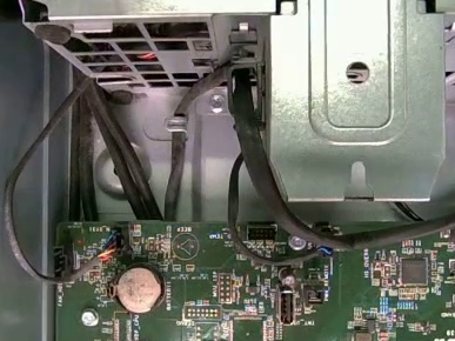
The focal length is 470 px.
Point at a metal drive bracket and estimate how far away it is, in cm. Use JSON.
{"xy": [356, 52], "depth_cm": 12.8}
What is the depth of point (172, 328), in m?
0.211
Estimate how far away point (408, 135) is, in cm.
12.7
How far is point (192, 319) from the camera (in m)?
0.211
